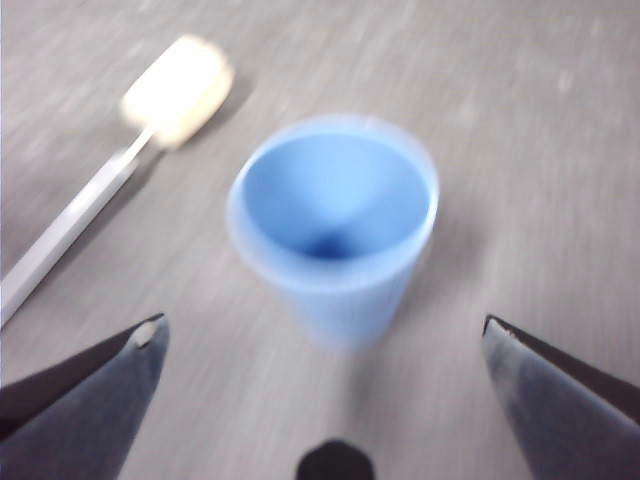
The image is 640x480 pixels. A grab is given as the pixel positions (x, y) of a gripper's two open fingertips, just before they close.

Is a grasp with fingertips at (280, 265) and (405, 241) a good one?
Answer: No

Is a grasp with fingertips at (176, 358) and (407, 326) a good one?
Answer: No

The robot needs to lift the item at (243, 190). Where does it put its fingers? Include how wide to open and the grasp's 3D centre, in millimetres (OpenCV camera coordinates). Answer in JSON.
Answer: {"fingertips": [[236, 235], [442, 213]], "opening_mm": 90, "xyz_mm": [5, -6, 196]}

